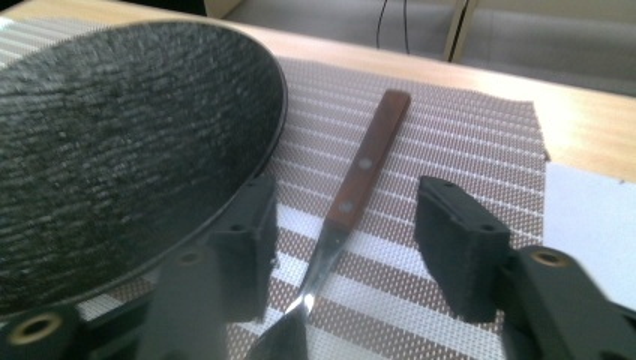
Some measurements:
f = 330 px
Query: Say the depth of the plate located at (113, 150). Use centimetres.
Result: 17.9
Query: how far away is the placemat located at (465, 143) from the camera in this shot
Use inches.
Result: 7.0
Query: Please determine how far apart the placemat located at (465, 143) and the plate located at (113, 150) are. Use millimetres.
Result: 194
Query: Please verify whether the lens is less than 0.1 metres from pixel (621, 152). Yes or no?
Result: No.
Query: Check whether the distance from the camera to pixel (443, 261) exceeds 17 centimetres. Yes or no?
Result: No.
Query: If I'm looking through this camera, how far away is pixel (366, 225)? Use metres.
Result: 0.149
